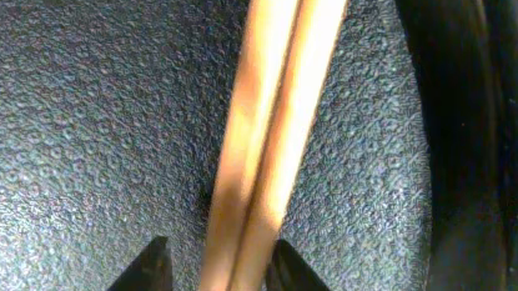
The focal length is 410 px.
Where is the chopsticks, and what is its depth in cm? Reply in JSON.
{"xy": [290, 88], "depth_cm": 7.4}
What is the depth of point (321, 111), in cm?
9.5
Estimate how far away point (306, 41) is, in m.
0.072
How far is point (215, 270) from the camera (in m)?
0.090
